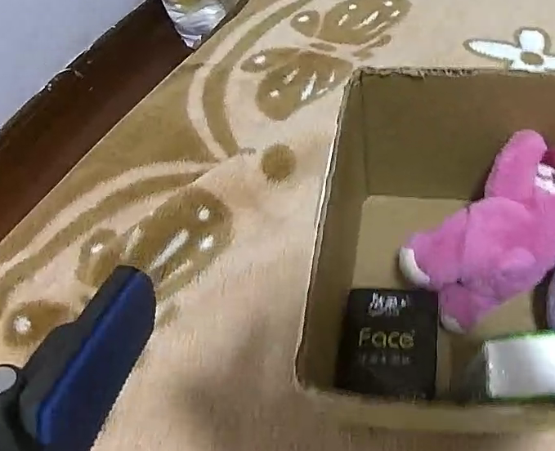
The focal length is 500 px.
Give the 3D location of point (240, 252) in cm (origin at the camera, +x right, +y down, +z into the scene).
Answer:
(-2.3, 1.7, 31.5)

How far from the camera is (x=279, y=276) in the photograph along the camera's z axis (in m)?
0.30

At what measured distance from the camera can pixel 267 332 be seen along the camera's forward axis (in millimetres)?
284

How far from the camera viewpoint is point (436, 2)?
43.6 centimetres

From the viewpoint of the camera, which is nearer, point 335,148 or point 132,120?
point 335,148

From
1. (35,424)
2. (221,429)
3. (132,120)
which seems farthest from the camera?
(132,120)

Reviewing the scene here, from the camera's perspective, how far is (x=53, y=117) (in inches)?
44.50

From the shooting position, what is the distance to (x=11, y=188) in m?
1.09

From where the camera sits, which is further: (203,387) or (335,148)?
(203,387)

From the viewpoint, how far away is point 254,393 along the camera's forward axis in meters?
0.27

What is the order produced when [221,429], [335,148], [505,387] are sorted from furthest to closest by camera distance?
[221,429] → [335,148] → [505,387]

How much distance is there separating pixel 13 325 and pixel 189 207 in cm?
15.4

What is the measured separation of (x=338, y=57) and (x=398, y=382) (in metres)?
0.30

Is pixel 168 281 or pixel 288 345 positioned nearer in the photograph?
pixel 288 345

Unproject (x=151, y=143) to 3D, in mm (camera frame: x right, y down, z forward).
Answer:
(-105, -64, 404)

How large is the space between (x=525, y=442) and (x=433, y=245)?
119mm

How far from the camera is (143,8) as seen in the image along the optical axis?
1219mm

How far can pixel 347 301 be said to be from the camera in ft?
0.84

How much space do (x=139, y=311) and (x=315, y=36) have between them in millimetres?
402

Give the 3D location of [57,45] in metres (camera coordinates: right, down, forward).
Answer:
(-0.542, -0.400, 1.073)

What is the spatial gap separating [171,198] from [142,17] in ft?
3.48

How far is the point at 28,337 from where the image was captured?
0.31 m

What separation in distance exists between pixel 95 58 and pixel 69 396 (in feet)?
4.10
